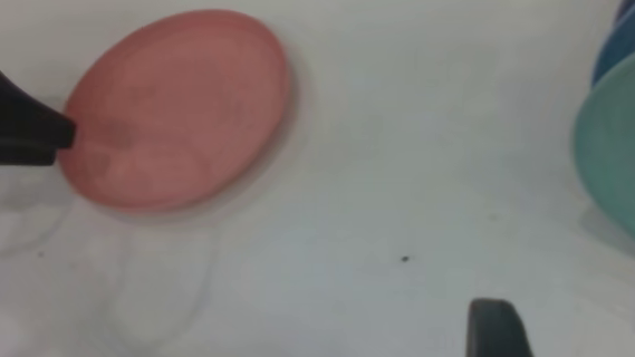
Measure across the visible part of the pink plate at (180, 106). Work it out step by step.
Real size ≈ 21.1 cm
Opposite edges: (88, 197), (261, 24)
Size in the image = √((261 − 88)² + (197 − 24)²) = 245 px
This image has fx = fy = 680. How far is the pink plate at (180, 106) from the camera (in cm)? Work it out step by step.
Depth = focal length × real size / size in the image = 680 × 21.1 / 245 = 58.6 cm
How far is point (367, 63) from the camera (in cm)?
57.0
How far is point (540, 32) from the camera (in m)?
0.539
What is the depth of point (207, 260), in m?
0.503
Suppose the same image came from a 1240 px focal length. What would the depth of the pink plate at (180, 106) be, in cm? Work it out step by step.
Depth = focal length × real size / size in the image = 1240 × 21.1 / 245 = 106.8 cm
